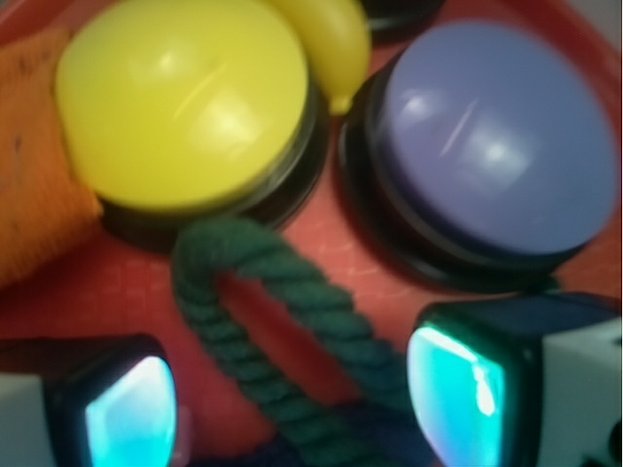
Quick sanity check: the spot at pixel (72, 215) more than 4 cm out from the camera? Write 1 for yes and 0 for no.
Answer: 1
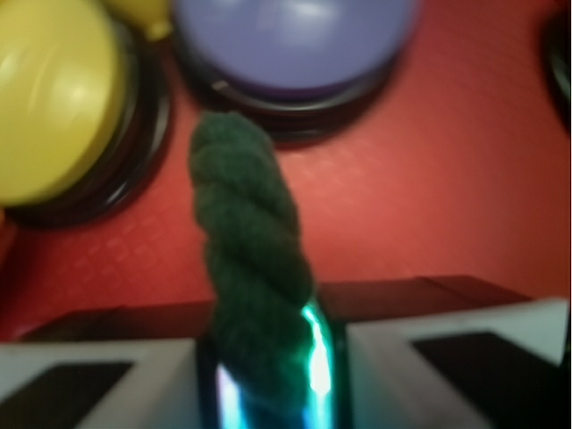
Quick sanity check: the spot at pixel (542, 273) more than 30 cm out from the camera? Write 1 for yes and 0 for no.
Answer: 0
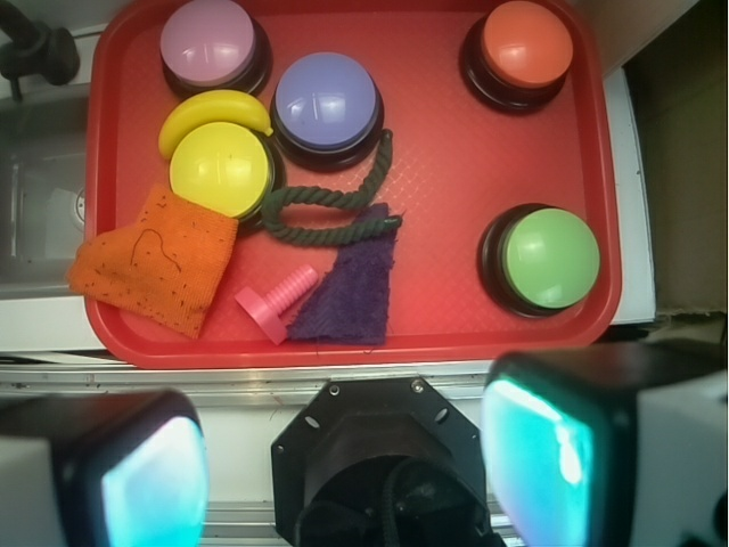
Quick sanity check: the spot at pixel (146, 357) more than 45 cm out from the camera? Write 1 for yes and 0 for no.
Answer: 0
